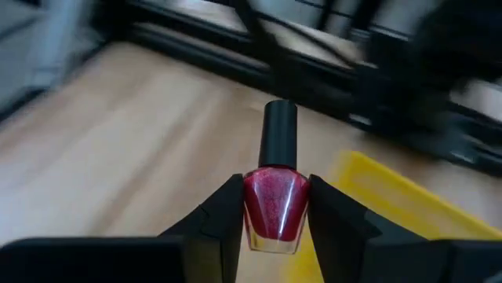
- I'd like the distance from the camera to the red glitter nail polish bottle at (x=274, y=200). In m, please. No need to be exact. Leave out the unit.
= 0.09
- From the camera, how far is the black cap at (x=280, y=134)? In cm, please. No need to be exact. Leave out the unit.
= 11
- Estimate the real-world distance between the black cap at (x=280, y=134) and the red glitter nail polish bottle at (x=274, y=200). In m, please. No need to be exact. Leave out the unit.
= 0.03
